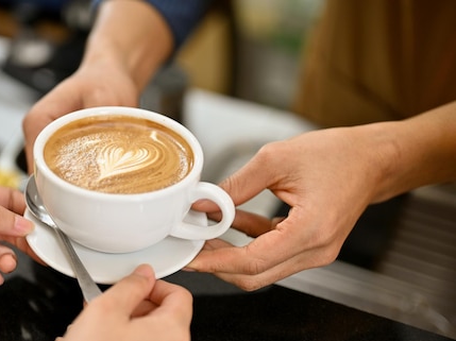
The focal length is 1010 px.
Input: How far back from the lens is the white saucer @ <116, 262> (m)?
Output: Close to 0.637 metres.
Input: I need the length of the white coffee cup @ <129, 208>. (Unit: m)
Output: That's around 0.121 metres.
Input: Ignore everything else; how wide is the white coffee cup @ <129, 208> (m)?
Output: 0.086 metres or so.
